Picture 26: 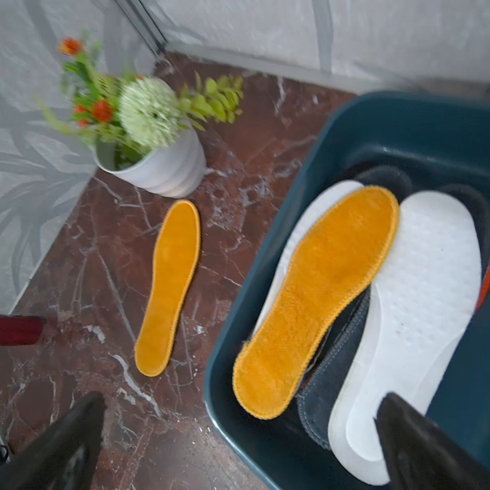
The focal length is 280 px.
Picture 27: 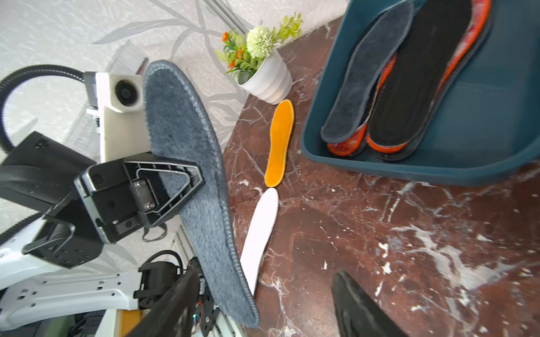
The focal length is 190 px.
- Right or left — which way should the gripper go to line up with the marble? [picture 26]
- left
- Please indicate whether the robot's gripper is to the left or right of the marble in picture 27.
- left
